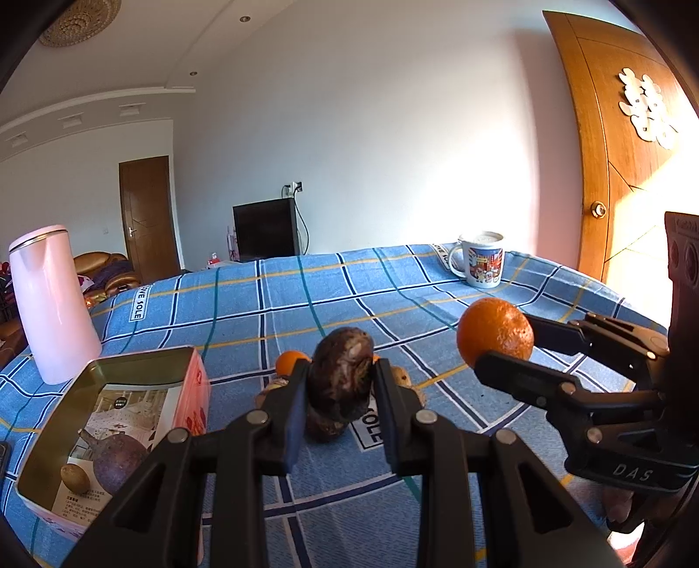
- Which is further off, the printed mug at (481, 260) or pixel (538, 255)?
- Pixel (538, 255).
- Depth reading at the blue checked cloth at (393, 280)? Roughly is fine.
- About 19 inches.
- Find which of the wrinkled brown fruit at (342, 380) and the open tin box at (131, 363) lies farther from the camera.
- The open tin box.
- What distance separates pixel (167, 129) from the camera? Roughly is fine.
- About 119 inches.
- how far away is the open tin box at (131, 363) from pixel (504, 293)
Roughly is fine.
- About 23 inches.
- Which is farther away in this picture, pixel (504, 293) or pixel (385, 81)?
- Pixel (385, 81).
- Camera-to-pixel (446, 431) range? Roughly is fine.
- About 3 inches.
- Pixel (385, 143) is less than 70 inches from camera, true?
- Yes.
